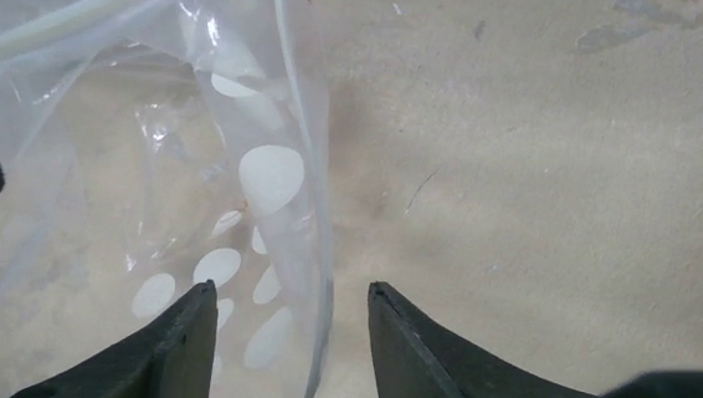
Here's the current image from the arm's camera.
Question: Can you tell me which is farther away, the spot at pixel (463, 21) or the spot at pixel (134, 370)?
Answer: spot at pixel (463, 21)

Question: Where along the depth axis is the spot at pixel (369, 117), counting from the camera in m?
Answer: 0.334

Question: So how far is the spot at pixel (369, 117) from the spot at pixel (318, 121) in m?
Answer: 0.033

